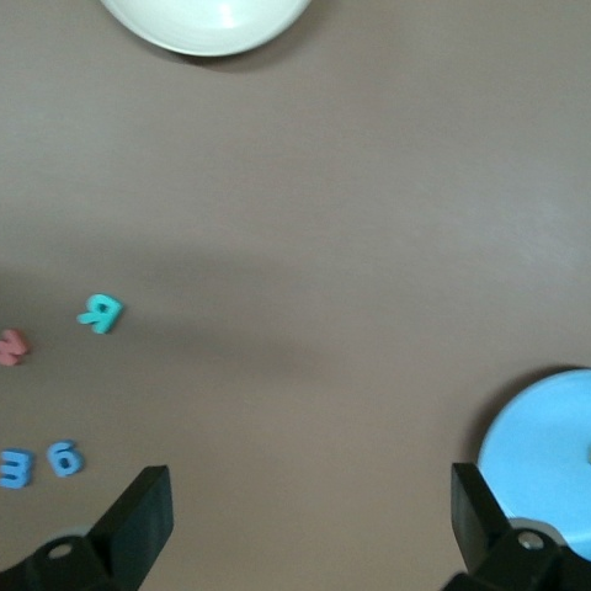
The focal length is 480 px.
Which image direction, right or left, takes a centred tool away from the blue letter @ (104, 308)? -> right
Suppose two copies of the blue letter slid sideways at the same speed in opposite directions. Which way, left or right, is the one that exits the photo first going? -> left
